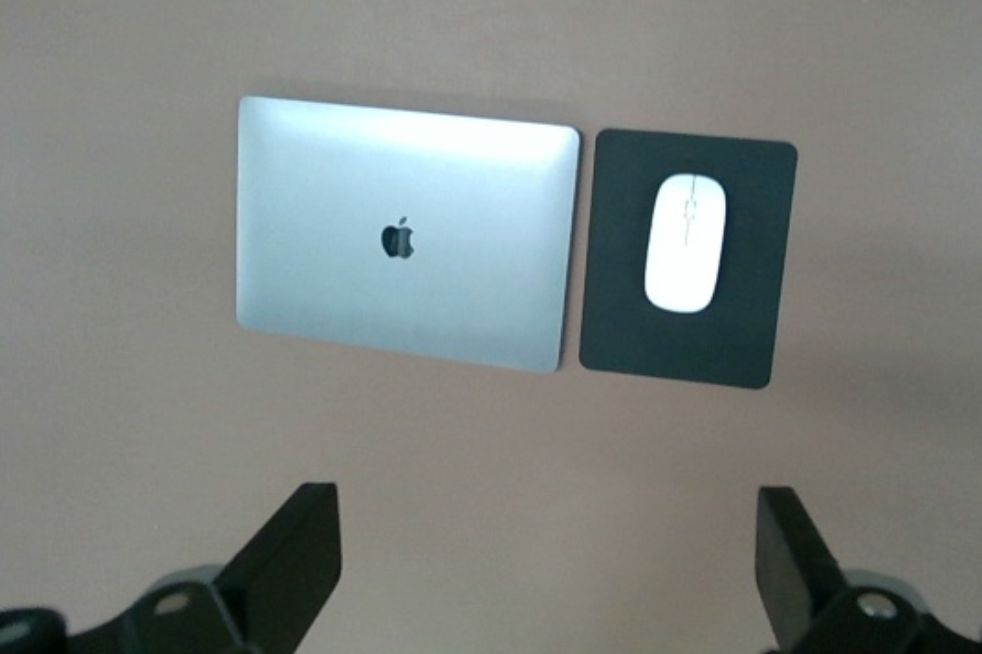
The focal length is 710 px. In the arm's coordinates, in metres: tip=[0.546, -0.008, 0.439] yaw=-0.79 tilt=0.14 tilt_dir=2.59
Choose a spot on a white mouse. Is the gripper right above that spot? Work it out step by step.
White mouse: at (686, 239)
Spot straight below the gripper: (649, 266)
Error right in the image: about 0.030 m
Error up in the image: about 0.023 m
Image right, in the arm's axes = (cos(yaw), sin(yaw)) = (cos(-0.79), sin(-0.79)) = (0.704, -0.710)
Image up, in the arm's axes = (-sin(yaw), cos(yaw)) = (0.710, 0.704)
Move = error right * image right + error up * image up = 0.030 * (0.704, -0.710) + 0.023 * (0.710, 0.704) = (0.037, -0.005) m
New position = tip + move = (0.546, -0.008) + (0.037, -0.005) = (0.583, -0.013) m
Distance to move = sqrt(0.037^2 + (-0.005)^2) = 0.037 m
Lined up (within 0.02 m)? 0.037 >= 0.02, so no
